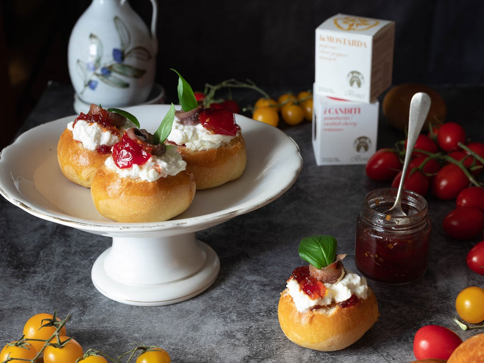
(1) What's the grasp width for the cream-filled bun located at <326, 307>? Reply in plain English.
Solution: The cream-filled bun located at <326, 307> is roughly 7.2 cm across.
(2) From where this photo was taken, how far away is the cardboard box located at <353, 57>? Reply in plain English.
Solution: From the lens, the cardboard box located at <353, 57> is about 86.2 cm away.
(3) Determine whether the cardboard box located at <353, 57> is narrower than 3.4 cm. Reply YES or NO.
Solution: NO
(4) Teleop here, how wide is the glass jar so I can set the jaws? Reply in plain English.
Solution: The glass jar has a width of 5.3 cm.
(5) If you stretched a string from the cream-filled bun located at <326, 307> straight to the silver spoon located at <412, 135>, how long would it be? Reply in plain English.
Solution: The Euclidean distance from the cream-filled bun located at <326, 307> to the silver spoon located at <412, 135> measures 15.4 cm.
